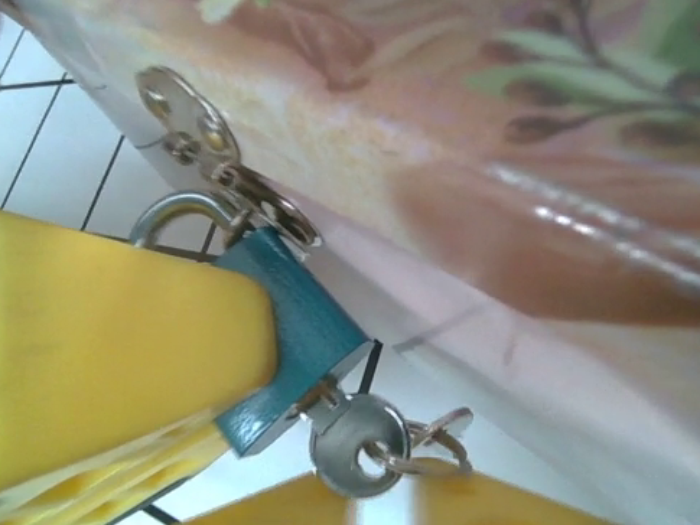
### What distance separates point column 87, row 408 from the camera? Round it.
Around 0.07 meters.

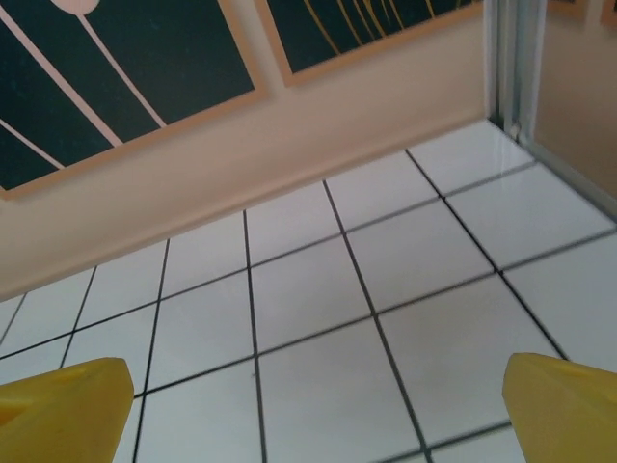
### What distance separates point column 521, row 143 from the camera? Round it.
Around 0.42 meters.

